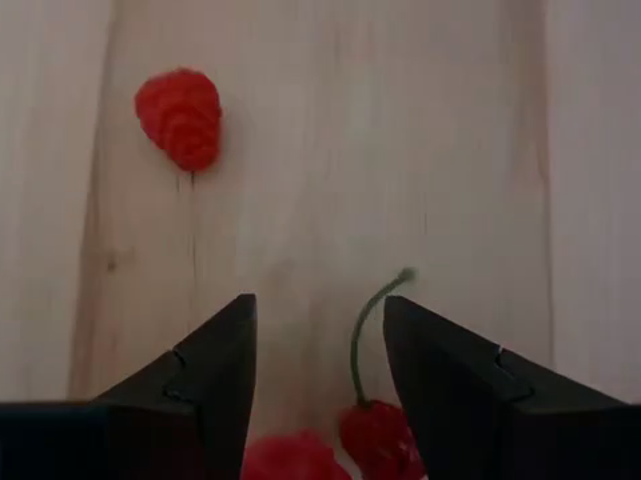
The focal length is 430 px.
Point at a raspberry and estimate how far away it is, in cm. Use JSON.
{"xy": [179, 118], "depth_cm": 11.8}
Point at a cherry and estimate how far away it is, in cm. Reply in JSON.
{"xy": [379, 434], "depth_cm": 11.7}
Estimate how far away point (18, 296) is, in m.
0.13
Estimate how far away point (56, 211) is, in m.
0.13
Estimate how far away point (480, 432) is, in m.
0.07
